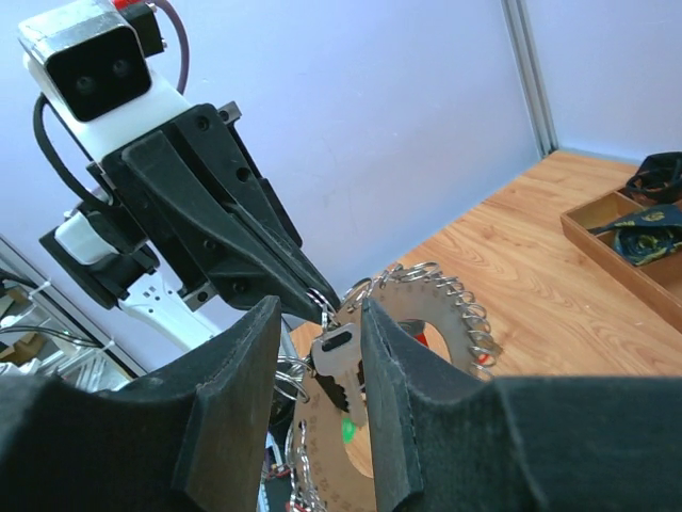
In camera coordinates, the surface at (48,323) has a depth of 0.732 m.
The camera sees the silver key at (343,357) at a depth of 0.181 m.
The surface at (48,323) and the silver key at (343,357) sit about 0.761 m from each other.
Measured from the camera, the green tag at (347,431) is 0.198 m away.
